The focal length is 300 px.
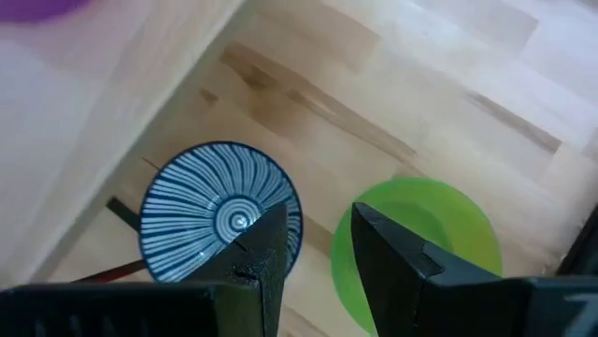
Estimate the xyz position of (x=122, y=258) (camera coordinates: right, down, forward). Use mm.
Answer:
(-160, 82, 278)

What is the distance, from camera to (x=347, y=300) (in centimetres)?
25.1

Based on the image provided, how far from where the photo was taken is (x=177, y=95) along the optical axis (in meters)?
0.138

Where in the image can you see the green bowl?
(421, 233)

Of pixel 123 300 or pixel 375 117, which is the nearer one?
pixel 123 300

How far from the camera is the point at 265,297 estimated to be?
0.205 feet

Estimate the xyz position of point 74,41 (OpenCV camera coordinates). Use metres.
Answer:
(-0.103, -0.059, 0.140)

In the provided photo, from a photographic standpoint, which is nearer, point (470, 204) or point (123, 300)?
point (123, 300)

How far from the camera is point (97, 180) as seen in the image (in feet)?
0.431

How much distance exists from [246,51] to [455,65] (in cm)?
19.0

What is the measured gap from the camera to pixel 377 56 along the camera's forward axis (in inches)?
10.81

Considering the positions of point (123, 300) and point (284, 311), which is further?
point (284, 311)

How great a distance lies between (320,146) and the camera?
270mm

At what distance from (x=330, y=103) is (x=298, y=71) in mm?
42

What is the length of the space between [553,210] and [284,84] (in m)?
0.250

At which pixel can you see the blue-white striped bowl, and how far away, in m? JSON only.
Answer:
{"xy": [221, 223], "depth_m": 0.263}

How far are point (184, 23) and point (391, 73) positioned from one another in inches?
7.55

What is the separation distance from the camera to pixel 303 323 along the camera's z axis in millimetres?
259

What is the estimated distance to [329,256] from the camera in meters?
0.262
